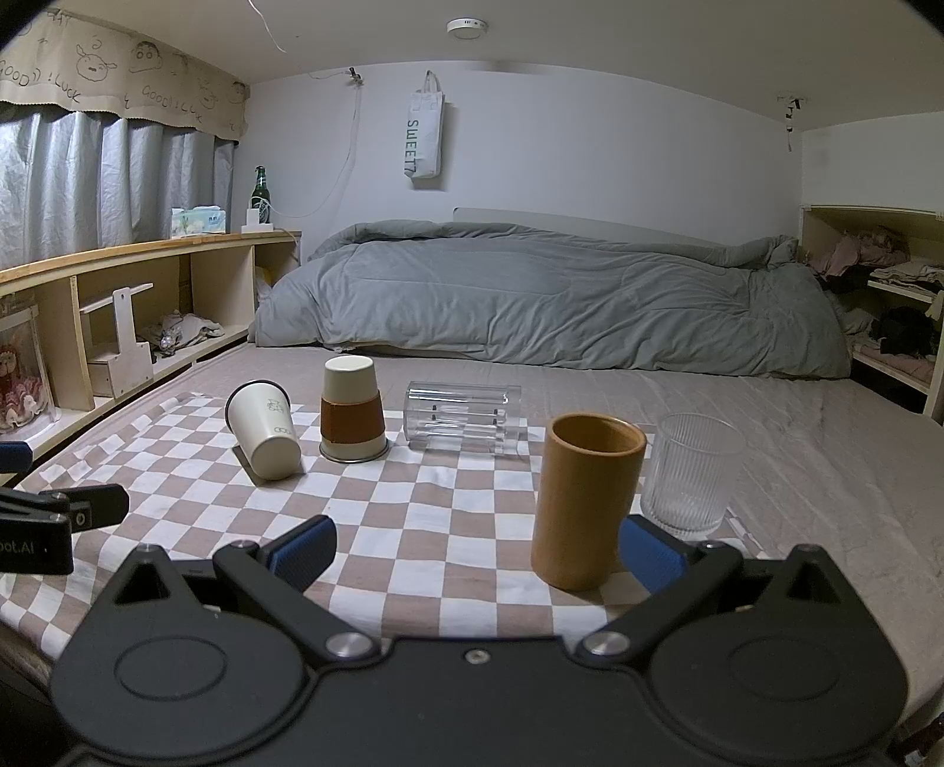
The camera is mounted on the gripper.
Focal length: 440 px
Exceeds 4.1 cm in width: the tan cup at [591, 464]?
yes
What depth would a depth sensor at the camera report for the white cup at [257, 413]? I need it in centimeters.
42.5 cm
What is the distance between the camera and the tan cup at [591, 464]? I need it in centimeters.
26.7 cm
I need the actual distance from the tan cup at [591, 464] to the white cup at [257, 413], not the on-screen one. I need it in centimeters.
34.7 cm
